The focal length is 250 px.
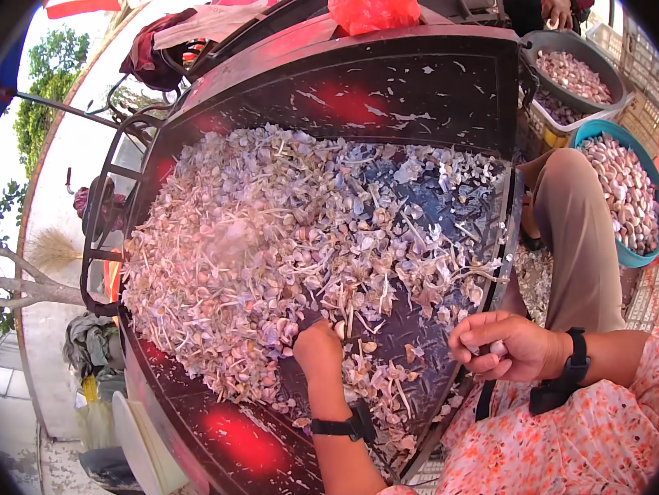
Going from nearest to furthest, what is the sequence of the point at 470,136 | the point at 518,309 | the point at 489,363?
the point at 489,363 → the point at 470,136 → the point at 518,309

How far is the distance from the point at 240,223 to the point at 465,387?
49.4 centimetres

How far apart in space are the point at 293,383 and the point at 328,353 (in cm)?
18.6

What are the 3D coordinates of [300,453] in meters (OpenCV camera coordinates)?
(-0.056, 0.379, 0.354)

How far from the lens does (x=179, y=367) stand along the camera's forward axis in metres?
0.490

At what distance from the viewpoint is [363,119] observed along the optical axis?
37.7cm

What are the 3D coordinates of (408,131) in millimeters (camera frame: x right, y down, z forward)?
(128, -191, 371)

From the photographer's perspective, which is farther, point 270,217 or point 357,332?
point 270,217

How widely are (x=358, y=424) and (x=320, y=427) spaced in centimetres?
6.1

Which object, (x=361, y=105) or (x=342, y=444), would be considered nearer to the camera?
(x=342, y=444)

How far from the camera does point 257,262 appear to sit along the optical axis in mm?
484

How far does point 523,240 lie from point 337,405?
0.697m

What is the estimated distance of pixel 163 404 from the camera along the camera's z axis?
0.343 meters

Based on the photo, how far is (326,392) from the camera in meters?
0.320

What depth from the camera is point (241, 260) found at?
488 millimetres

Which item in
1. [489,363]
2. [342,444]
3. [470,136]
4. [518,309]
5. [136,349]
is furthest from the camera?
[136,349]

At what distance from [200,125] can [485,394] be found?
876 millimetres

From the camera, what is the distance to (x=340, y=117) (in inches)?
15.23

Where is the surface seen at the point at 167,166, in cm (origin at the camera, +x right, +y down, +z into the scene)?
(-53.9, -27.7, 68.7)

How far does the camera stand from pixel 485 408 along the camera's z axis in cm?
25.9

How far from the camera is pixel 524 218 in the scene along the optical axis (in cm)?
55.2

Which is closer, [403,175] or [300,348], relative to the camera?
[300,348]

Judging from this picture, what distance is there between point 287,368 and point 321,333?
0.178m
